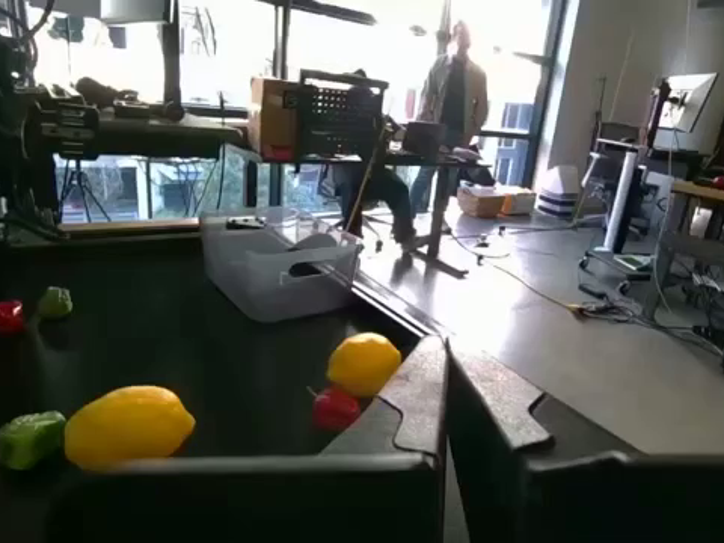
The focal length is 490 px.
* **range to the spot at pixel (382, 21):** 3.58 m
* **the spot at pixel (141, 71) vs the spot at pixel (35, 139) closest:** The spot at pixel (35, 139)
* **range to the spot at pixel (237, 214):** 0.67 m
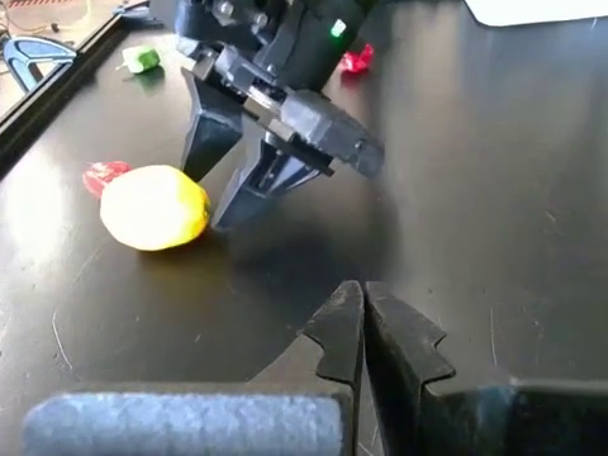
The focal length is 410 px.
* **range to the spot at pixel (167, 331):** 0.24 m
* **the spot at pixel (274, 205) vs the spot at pixel (133, 422) closest:** The spot at pixel (133, 422)
* **range to the spot at pixel (552, 65):** 0.38 m
